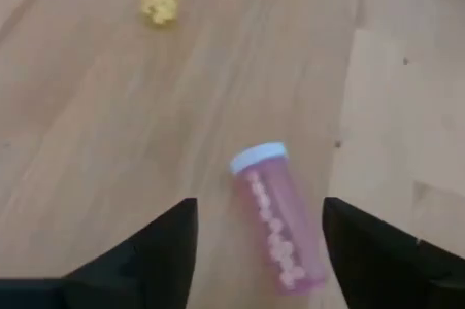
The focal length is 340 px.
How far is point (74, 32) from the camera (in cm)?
18.5
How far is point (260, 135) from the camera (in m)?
0.177
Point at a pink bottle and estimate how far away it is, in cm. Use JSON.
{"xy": [274, 230], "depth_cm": 15.5}
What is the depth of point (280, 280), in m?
0.149
